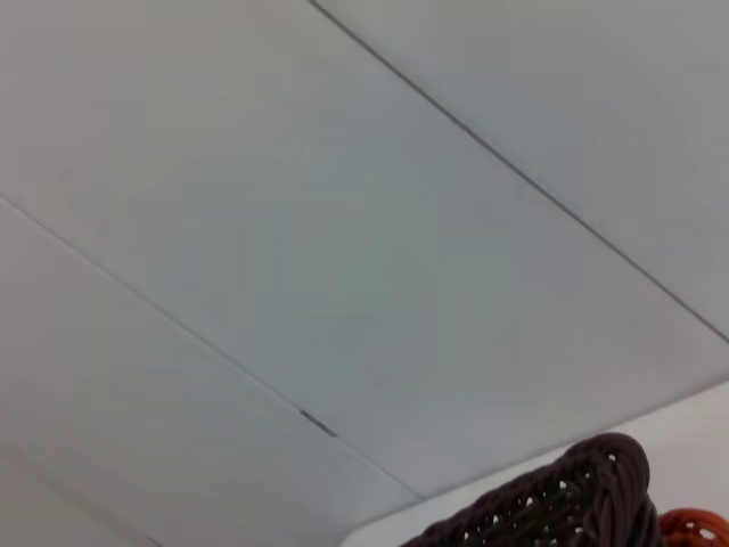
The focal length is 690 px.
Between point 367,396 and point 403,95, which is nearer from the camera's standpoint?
point 403,95

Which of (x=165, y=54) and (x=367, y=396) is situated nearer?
(x=165, y=54)

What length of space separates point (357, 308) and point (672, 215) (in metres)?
0.24

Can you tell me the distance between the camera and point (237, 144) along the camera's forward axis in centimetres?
45.9

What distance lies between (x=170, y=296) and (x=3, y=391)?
0.42m

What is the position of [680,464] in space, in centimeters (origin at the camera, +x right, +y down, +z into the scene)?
(19.5, 12.0, 44.0)

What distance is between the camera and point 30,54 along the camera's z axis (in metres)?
0.47

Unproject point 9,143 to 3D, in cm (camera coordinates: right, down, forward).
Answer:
(-28.0, -10.2, 53.8)

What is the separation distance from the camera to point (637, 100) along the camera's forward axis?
34.9cm

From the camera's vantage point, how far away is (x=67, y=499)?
1066mm

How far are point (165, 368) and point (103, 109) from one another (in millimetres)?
305

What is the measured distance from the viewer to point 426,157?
41.6cm

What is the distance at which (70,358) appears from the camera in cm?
75.4

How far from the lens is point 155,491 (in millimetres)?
939

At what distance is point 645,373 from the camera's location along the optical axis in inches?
18.81

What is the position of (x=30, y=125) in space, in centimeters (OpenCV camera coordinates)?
(-25.3, -11.0, 51.6)

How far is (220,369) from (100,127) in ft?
0.87

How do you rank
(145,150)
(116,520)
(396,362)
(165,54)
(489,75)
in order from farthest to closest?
(116,520), (396,362), (145,150), (165,54), (489,75)

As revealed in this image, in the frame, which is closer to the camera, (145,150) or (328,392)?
(145,150)

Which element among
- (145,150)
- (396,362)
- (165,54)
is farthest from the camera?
(396,362)

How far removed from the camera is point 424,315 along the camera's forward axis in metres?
0.52

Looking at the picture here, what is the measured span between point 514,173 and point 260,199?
0.599 ft

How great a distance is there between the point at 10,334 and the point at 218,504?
0.33 meters
